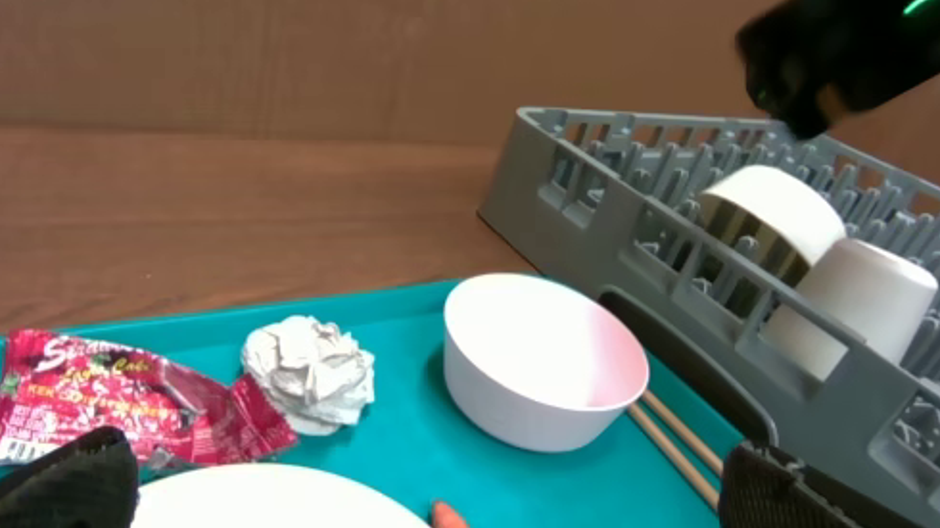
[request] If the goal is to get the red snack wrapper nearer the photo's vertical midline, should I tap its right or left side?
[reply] Left
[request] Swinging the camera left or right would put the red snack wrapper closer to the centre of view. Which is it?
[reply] Left
